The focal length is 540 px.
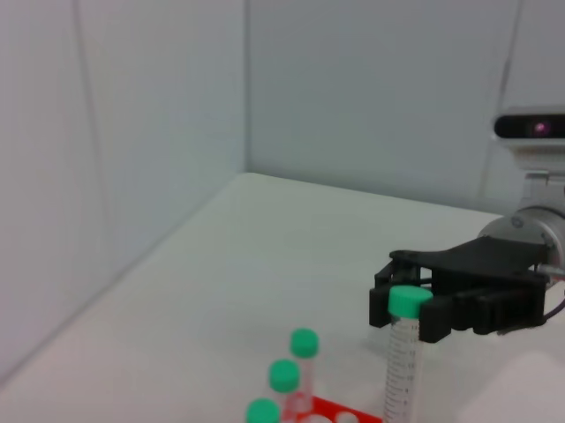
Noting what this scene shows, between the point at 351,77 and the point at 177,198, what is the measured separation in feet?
1.066

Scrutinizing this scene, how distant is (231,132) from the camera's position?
0.860 metres

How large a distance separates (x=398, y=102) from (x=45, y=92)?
0.523m

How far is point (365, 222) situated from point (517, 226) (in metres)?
0.386

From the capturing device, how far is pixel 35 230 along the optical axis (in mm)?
493

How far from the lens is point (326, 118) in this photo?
0.865 metres

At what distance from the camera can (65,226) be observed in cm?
53.0

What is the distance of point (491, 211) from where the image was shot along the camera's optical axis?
85.0 centimetres

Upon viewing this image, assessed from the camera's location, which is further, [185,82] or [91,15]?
[185,82]

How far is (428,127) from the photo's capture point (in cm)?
82.2

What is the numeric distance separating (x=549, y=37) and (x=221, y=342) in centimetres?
58.3

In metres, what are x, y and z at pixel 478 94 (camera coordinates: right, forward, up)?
(0.290, 0.780, 0.172)

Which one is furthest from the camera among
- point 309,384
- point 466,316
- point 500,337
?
point 500,337

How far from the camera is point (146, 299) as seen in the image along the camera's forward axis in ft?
1.982

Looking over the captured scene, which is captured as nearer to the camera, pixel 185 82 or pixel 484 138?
pixel 185 82

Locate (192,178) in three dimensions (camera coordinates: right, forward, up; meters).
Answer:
(-0.120, 0.762, 0.050)

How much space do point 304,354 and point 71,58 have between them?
1.101 feet

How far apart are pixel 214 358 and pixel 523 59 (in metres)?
0.575

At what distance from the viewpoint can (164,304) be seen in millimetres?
598

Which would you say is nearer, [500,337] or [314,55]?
[500,337]

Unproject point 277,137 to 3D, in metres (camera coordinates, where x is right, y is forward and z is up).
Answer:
(0.002, 0.905, 0.129)

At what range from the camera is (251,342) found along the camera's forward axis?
0.551 m

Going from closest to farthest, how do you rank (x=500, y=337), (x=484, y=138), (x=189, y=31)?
(x=500, y=337), (x=189, y=31), (x=484, y=138)
